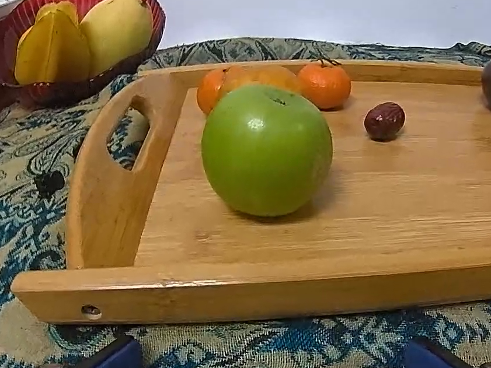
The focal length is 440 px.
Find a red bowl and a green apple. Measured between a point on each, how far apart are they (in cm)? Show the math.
Red bowl: at (0, 44), depth ≈ 40.8 cm
Green apple: at (266, 147), depth ≈ 17.7 cm
Gap in the image plane ≈ 37.7 cm
Depth gap = 40.8 - 17.7 = 23.1 cm
Total distance = √(gap in the image plane² + depth gap²) = √(37.7² + 23.1²) = 44.2 cm
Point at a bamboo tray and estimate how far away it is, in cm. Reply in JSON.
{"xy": [435, 215], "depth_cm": 20.9}
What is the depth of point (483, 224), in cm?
20.3
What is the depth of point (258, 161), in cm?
17.9
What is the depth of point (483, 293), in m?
0.166
